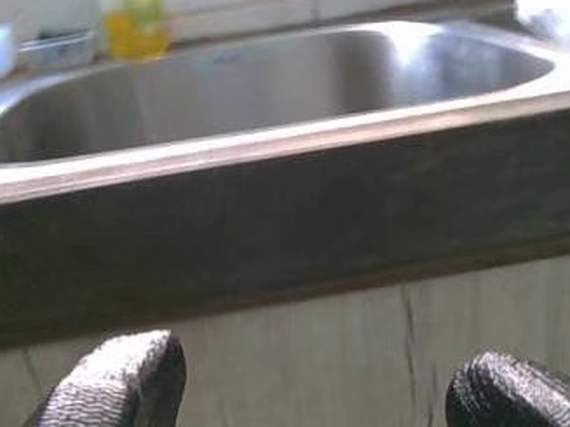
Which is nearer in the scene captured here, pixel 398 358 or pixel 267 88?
pixel 398 358

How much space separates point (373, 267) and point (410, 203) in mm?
41

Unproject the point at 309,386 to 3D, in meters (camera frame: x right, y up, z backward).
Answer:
(0.015, -0.109, -0.438)

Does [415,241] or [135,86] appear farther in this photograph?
[135,86]

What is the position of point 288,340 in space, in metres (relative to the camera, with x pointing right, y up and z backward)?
(0.002, -0.077, -0.421)

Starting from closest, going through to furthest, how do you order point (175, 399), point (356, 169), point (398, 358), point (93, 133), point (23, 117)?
point (175, 399), point (356, 169), point (398, 358), point (23, 117), point (93, 133)

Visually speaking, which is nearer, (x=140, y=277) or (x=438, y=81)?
(x=140, y=277)

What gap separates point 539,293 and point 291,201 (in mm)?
169

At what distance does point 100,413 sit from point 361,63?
2.580ft

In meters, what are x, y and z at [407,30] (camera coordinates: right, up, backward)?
(0.130, 0.194, -0.787)

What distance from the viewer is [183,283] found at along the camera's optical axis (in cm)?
38.3

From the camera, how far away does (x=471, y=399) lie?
0.097 meters

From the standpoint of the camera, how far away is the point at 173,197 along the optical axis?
36.5 centimetres

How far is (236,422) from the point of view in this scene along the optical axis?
44.3 cm

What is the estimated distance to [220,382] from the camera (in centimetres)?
42.9

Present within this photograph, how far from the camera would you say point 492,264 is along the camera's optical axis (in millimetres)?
405

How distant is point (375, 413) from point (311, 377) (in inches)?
2.12

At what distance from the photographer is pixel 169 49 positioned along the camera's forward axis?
86.6 cm

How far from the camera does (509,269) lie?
416 millimetres

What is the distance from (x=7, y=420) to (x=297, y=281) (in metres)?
0.203

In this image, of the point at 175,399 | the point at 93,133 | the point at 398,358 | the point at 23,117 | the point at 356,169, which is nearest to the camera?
the point at 175,399

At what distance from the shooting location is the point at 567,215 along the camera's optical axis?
39.2 centimetres

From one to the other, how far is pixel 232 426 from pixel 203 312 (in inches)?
3.66
